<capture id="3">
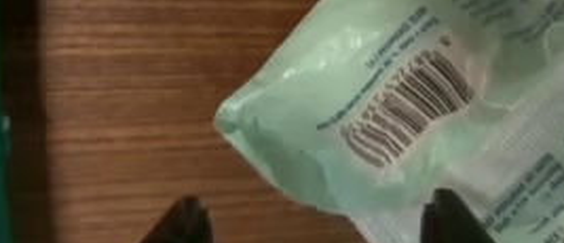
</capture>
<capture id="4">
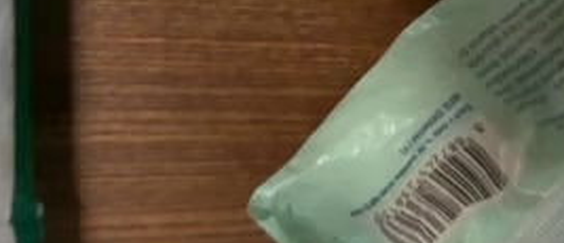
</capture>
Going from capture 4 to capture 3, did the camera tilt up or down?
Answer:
down
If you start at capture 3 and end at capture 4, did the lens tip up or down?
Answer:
up
